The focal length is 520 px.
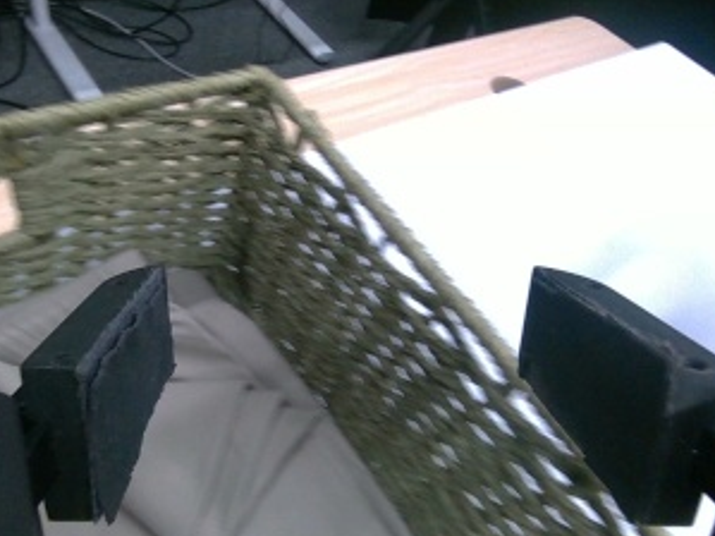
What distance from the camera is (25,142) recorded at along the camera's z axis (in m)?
0.143

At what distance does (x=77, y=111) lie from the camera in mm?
148

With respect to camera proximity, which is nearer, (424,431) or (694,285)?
(424,431)

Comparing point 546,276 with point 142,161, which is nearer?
point 546,276

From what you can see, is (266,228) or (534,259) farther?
(534,259)

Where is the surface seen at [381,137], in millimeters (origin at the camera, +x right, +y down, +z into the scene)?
(17, -96, 387)

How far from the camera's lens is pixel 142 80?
51.70 inches

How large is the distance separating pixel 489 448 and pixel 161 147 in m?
0.147

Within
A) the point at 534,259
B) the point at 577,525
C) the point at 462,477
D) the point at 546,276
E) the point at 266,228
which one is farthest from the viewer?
the point at 534,259

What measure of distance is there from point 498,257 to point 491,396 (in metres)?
0.206

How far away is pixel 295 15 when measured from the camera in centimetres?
166.8

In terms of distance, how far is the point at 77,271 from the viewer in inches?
7.90

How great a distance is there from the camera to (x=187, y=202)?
0.209 metres

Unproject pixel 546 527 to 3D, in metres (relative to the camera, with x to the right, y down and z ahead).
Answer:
(0.052, 0.072, 0.149)

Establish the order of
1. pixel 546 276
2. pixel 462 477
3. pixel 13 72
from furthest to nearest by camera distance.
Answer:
pixel 13 72, pixel 462 477, pixel 546 276

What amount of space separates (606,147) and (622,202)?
0.219ft

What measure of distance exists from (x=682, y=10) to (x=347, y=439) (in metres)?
1.121

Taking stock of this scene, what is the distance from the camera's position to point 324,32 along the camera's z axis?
1.685 m

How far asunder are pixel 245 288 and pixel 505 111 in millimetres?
310

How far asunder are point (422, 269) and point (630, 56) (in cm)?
56.2

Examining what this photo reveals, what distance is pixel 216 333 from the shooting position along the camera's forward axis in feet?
0.761

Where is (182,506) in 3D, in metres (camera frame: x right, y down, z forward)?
(-0.063, 0.086, 0.181)

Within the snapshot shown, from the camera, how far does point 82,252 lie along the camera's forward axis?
19.5 cm
